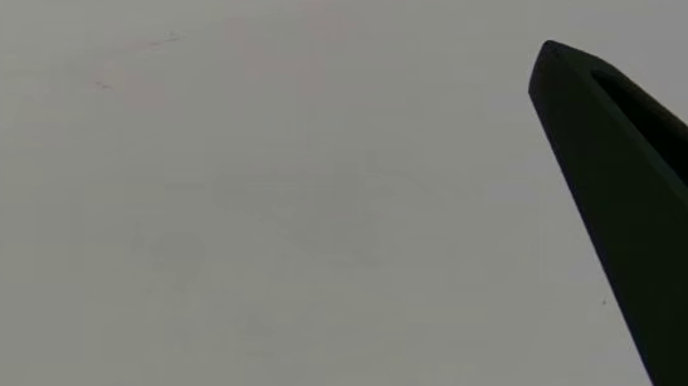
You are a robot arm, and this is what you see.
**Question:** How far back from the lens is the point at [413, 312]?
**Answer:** 243 mm

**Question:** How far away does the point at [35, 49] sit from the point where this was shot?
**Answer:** 320 mm

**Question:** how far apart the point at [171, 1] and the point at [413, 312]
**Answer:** 181 mm

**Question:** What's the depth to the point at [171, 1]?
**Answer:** 345 mm

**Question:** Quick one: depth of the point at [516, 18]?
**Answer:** 340 mm

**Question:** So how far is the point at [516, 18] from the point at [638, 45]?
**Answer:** 45 mm

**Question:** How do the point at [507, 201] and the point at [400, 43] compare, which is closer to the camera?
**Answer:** the point at [507, 201]

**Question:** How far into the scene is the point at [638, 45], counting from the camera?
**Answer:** 329 mm

